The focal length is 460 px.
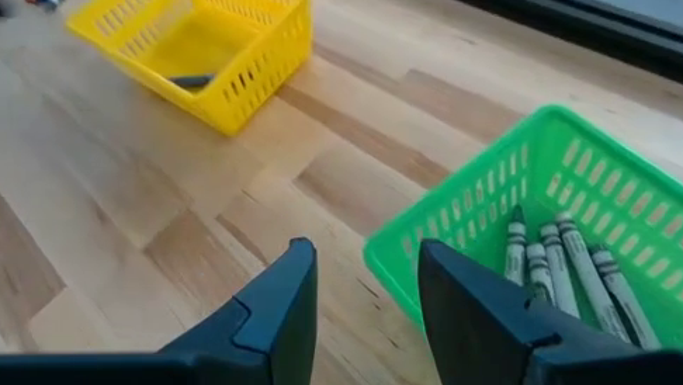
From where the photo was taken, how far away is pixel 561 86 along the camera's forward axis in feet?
0.910

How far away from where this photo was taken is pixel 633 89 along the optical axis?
26.7 cm

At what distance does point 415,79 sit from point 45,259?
26.5 centimetres

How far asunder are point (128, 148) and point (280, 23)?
14.3 cm

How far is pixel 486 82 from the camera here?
0.290 meters

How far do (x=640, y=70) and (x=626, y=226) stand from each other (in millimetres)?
123

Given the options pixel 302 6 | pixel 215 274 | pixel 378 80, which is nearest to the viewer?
pixel 215 274

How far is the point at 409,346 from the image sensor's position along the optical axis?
0.722ft

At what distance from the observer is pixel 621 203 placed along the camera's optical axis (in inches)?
7.87

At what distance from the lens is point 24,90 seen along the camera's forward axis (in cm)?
37.4

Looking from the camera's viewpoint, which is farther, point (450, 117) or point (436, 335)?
point (450, 117)

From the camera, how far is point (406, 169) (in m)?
0.269

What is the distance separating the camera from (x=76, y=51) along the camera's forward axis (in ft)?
1.271

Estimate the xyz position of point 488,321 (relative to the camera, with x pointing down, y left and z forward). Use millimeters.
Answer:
(19, -22, 70)

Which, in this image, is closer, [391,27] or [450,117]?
[450,117]

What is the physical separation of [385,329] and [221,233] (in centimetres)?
11.1

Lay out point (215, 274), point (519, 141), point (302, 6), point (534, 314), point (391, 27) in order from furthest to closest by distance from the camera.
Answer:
point (391, 27), point (302, 6), point (215, 274), point (519, 141), point (534, 314)

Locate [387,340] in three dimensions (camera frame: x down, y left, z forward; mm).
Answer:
(72, -22, 223)

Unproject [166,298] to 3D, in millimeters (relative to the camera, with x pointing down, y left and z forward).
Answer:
(60, 99, 255)

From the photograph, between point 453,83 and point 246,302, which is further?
point 453,83

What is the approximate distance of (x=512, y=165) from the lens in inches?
8.40

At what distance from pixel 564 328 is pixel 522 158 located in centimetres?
16.1

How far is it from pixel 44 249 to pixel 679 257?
0.345m
